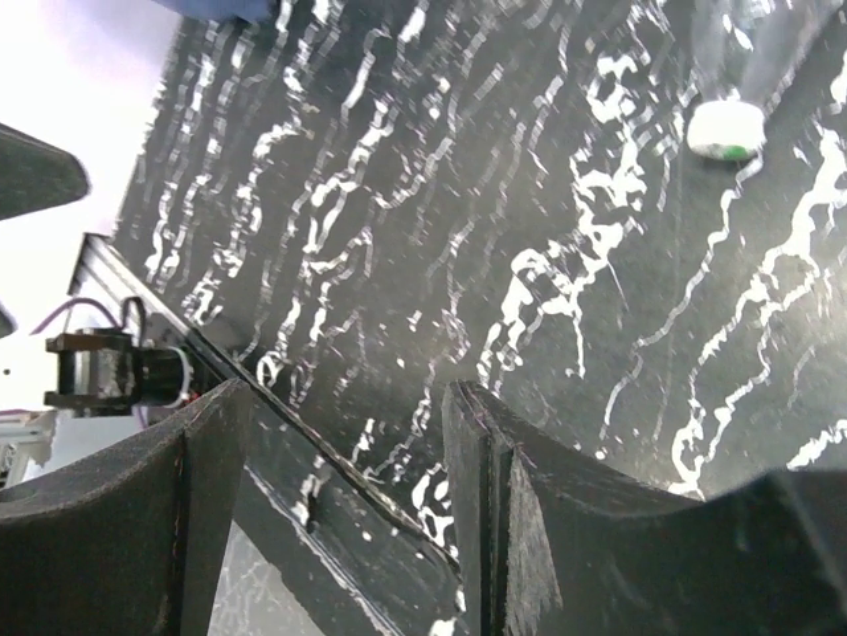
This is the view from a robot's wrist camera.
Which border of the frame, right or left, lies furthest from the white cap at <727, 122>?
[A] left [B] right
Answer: A
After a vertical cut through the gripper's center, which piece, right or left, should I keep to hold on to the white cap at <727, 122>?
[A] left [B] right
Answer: B
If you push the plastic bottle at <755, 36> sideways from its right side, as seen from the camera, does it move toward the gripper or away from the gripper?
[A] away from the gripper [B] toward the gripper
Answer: B
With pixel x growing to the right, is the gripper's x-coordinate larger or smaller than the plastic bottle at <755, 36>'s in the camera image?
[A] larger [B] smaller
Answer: B
